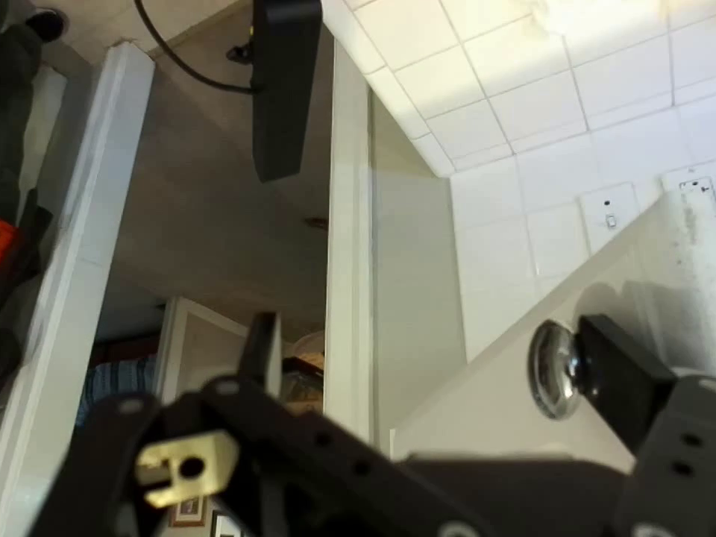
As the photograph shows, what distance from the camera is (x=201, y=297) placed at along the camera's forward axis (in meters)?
4.05

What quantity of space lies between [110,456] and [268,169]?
33.9cm

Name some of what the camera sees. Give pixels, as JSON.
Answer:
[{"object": "round shiny knob", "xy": [550, 369]}]

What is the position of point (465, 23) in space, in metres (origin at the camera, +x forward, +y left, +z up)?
(0.685, -0.132, 0.303)

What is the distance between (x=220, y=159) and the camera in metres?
2.51

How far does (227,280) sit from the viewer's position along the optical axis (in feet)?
12.34

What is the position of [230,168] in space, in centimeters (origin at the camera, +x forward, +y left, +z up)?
(257.0, 61.0, 47.8)

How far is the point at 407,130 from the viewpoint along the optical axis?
2.835 ft

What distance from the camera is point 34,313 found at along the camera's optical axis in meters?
1.46

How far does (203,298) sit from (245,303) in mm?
314

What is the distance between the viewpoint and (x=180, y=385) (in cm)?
400.3

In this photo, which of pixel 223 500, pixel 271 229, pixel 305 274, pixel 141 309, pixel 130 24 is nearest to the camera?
pixel 223 500

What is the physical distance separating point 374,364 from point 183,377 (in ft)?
11.42

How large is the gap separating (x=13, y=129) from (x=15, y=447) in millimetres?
922

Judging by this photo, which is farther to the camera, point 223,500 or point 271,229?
point 271,229

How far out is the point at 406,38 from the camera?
2.303 feet

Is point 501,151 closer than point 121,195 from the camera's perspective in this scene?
Yes

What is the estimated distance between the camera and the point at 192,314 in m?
4.23
